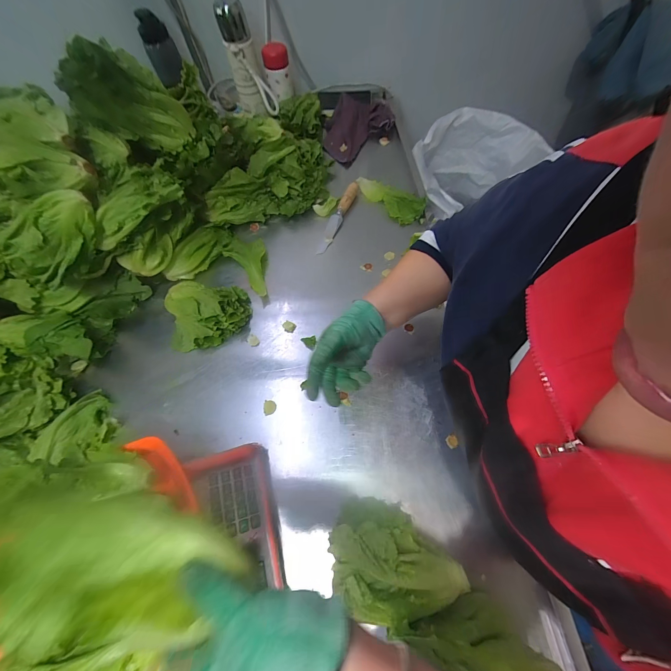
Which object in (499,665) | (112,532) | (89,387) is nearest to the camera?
(112,532)

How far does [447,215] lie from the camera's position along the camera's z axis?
0.74 m

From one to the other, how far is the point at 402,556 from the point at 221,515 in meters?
0.24

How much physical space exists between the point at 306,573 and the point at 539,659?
343mm

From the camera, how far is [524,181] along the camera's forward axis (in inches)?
9.71

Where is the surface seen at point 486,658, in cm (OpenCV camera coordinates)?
(15.0, 32.1, 28.4)

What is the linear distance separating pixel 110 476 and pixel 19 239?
41.1 centimetres

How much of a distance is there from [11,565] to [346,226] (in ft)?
2.17

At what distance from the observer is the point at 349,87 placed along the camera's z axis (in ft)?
3.05

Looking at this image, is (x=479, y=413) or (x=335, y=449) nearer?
(x=479, y=413)

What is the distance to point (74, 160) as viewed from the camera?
44.5cm

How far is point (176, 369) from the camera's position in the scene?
529 mm

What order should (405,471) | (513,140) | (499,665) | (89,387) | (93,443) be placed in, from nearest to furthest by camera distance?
1. (499,665)
2. (93,443)
3. (405,471)
4. (89,387)
5. (513,140)

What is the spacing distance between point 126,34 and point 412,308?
102.4cm

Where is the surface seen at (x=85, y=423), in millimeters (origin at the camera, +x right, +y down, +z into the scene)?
(-422, 148, 480)

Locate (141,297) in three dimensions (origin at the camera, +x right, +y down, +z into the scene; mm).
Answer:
(-407, -80, 597)

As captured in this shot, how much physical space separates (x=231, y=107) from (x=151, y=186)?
57.9 centimetres

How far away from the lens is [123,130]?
1.677 ft

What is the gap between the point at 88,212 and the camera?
17.92 inches

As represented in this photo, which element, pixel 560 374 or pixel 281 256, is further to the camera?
pixel 281 256

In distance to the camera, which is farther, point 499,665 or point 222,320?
point 222,320

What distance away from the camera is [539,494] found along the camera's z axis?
0.720 feet

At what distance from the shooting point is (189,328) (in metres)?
0.54
